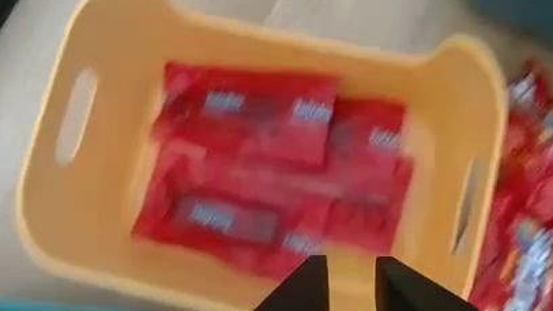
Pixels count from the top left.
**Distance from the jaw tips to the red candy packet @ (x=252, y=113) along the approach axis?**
16.3 centimetres.

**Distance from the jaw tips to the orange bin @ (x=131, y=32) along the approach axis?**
14.6 centimetres.

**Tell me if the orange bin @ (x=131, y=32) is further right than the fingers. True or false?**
False.

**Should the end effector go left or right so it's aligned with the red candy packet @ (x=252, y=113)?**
Left.

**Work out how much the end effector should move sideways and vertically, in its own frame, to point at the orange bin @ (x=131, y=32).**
10.8 centimetres left / 5.9 centimetres up.

